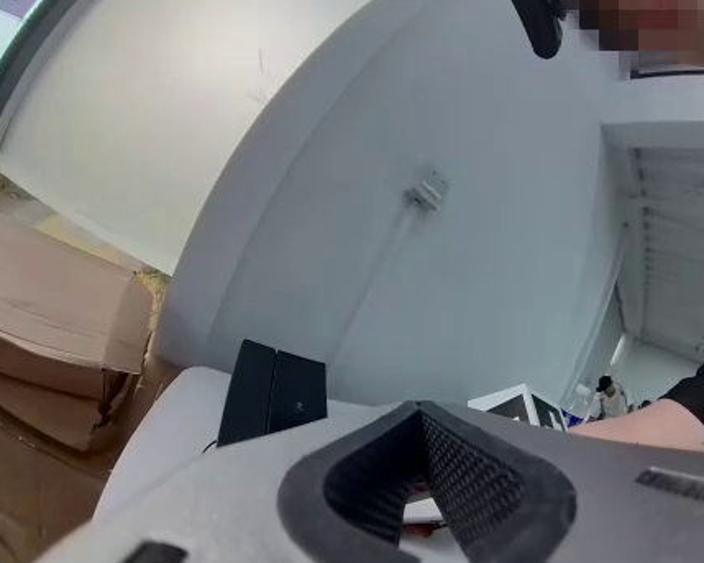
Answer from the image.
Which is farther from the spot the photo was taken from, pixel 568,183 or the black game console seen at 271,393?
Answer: pixel 568,183
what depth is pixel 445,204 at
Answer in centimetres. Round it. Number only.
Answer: 57
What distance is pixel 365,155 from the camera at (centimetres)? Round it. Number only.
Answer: 47
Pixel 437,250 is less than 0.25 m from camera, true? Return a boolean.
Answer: False
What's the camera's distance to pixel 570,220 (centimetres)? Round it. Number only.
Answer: 82
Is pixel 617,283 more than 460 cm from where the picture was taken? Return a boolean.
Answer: False
